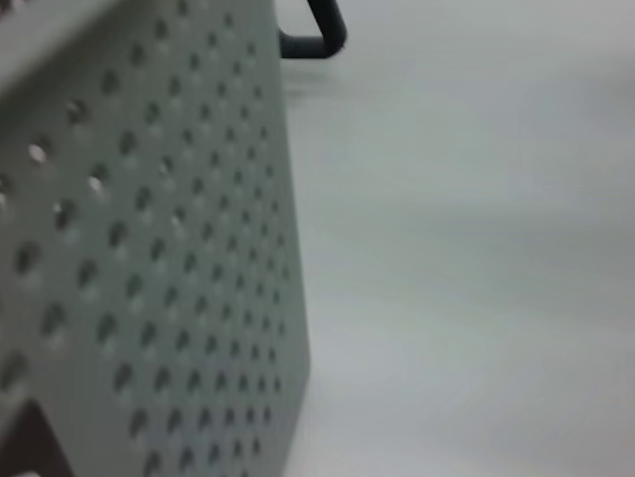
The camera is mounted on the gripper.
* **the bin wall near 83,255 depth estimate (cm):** 12.4
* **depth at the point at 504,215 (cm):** 34.0
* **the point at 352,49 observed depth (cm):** 48.7
